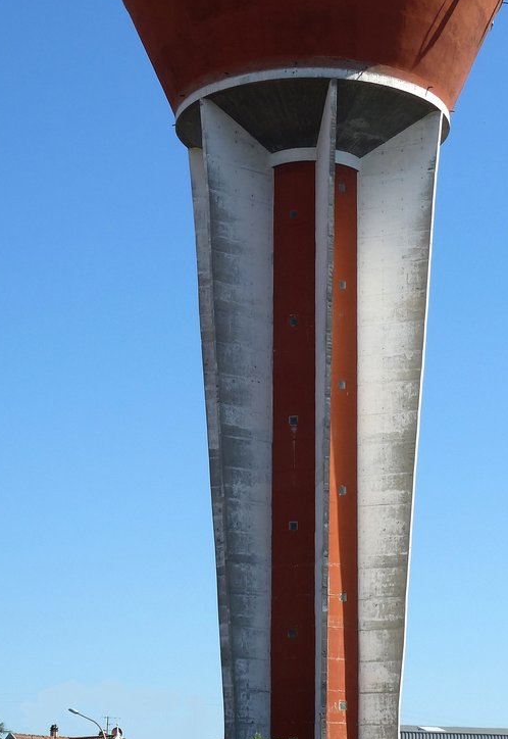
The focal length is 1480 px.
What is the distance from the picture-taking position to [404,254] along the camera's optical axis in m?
40.0

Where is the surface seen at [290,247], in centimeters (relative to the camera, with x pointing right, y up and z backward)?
(98, 331, -4006)

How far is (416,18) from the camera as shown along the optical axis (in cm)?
3824

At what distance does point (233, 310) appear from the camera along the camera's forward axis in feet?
130

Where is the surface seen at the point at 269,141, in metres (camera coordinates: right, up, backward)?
(0.44, 6.33, -40.95)

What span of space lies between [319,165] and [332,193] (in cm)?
161

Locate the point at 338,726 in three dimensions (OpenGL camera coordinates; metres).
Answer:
(2.07, -8.74, -36.41)

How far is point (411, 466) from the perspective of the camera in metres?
38.3

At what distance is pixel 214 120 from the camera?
39770 mm

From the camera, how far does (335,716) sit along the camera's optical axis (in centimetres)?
3637

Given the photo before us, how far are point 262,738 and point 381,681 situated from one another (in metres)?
3.25

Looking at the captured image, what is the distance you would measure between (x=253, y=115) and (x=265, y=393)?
751 cm

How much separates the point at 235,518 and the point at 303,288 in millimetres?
6423

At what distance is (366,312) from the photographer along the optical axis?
39785 mm

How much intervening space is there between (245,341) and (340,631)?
810 centimetres

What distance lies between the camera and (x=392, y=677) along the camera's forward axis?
3694 cm

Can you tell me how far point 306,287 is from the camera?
130 feet

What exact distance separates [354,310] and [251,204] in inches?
162
